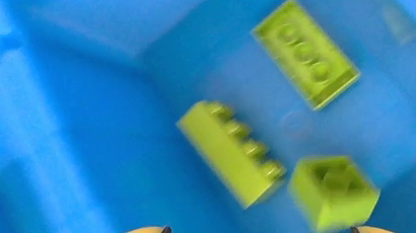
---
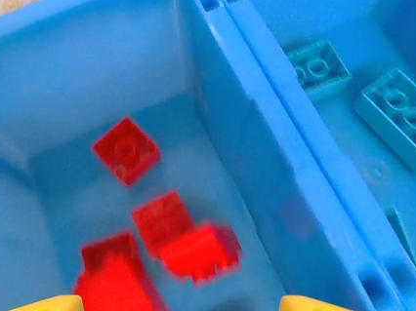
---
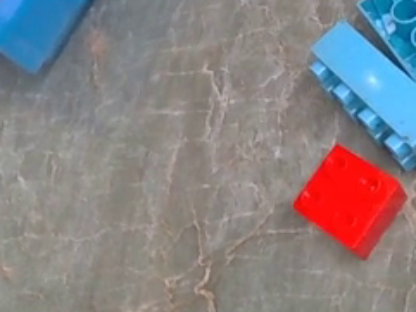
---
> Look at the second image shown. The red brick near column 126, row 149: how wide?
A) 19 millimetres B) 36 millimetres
B
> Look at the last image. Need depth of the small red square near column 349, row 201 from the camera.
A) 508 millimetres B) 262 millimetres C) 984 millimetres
B
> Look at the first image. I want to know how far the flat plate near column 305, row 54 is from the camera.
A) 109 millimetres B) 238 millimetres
B
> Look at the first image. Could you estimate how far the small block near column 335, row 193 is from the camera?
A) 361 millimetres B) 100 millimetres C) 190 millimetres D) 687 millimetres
C
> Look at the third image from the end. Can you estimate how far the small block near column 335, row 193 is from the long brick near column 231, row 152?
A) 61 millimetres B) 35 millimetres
A
